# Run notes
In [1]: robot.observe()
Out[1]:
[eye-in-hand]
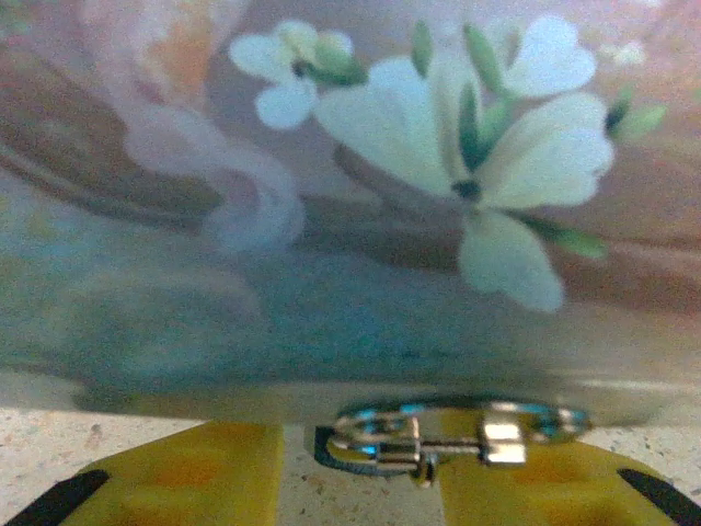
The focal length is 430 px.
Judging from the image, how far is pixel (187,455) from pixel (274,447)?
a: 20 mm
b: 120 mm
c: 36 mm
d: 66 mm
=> a: 20 mm
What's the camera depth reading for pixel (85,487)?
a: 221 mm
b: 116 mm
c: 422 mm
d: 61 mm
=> d: 61 mm
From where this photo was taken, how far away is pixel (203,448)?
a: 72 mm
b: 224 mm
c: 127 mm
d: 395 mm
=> a: 72 mm
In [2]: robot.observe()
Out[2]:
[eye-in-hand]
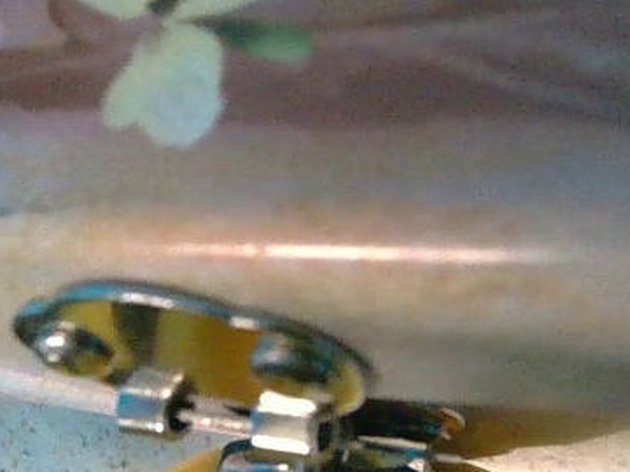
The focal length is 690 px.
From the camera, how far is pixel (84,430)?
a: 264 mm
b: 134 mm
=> a: 264 mm
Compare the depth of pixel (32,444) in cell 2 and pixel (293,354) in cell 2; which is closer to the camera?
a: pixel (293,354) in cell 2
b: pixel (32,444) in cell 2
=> a: pixel (293,354) in cell 2
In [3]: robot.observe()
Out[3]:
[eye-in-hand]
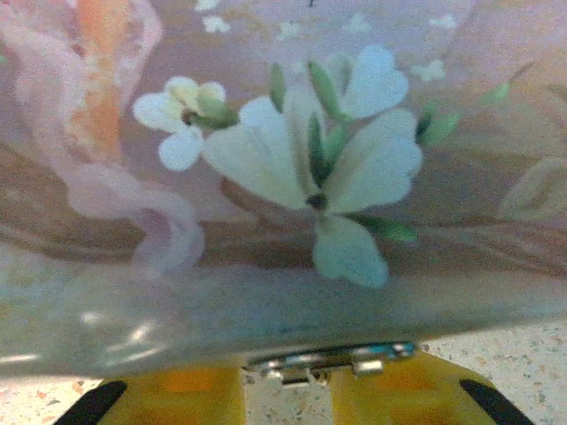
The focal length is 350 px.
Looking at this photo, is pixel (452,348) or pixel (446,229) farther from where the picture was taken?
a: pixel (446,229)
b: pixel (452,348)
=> b: pixel (452,348)
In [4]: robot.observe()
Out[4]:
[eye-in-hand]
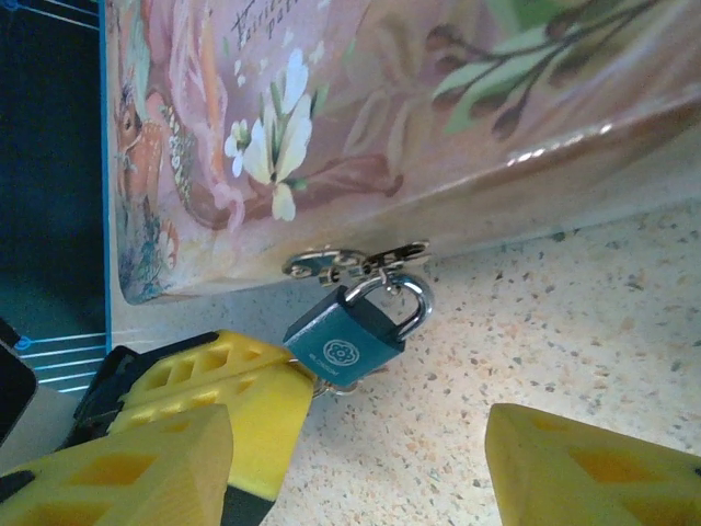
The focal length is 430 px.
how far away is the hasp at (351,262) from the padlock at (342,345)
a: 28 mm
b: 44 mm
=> a: 28 mm
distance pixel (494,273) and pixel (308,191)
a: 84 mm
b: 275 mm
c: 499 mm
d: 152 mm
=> a: 84 mm
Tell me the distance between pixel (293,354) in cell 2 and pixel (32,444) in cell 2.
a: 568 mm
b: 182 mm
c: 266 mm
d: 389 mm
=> c: 266 mm
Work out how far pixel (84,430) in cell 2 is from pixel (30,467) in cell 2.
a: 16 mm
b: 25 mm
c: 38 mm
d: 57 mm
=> c: 38 mm
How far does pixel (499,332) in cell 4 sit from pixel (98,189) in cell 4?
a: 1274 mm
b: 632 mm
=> b: 632 mm
